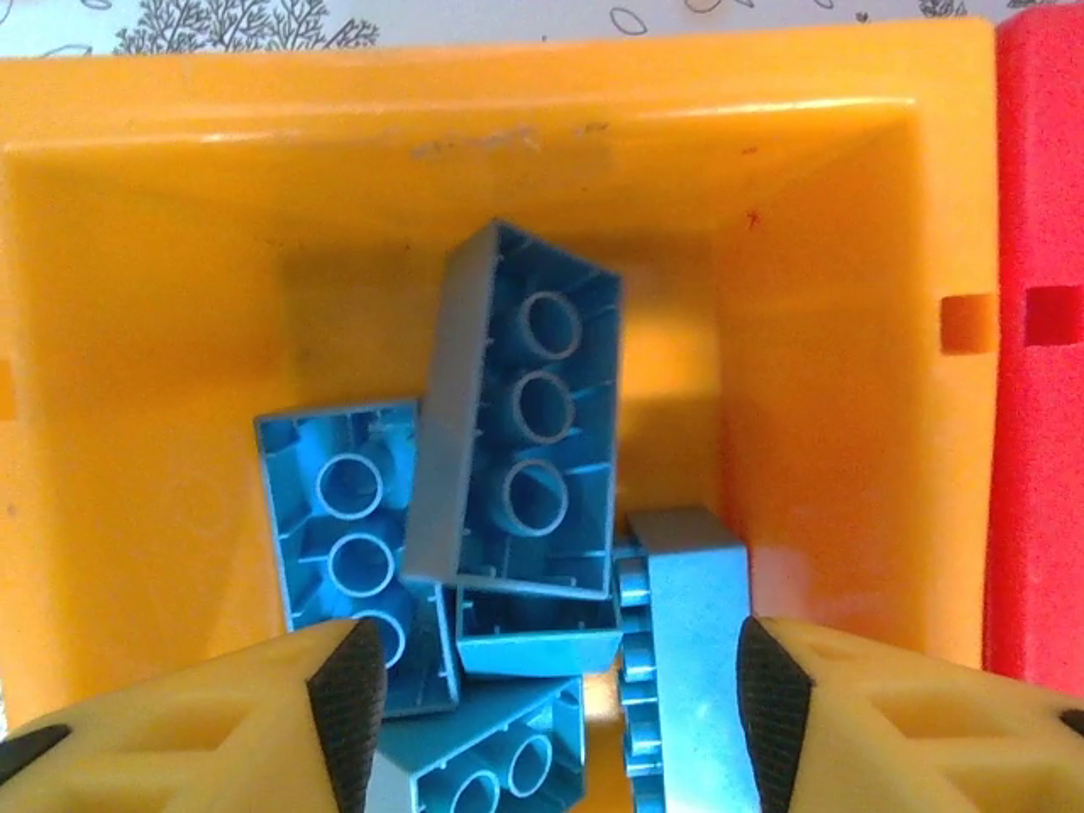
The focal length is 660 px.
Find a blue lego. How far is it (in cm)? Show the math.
Pixel: (514, 492)
Edge pixels: (505, 590), (536, 239)
Apparent size = √((536 - 505)² + (590 - 239)²) = 352 px
Real size ≈ 6.2 cm
Distance = focal length × real size / apparent size = 660 × 6.2 / 352 = 11.6 cm
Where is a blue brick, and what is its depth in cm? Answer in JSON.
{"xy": [683, 571], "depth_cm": 12.3}
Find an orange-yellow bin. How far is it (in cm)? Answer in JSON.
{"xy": [227, 227], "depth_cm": 11.4}
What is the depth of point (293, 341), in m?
0.145
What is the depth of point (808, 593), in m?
0.110
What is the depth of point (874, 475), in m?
0.087
